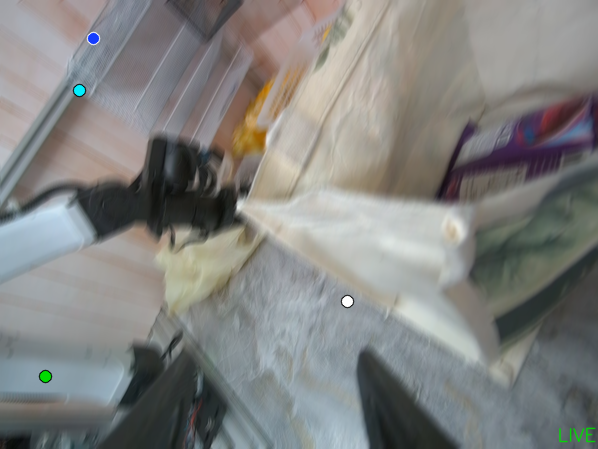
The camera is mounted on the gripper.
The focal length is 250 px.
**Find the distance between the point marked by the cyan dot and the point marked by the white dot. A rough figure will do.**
67 centimetres

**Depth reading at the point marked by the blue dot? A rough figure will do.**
45 centimetres

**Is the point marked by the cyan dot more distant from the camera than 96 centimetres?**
no

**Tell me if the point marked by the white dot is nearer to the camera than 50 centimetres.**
yes

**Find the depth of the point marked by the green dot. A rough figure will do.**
29 centimetres

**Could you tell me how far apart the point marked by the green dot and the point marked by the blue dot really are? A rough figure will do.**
56 centimetres

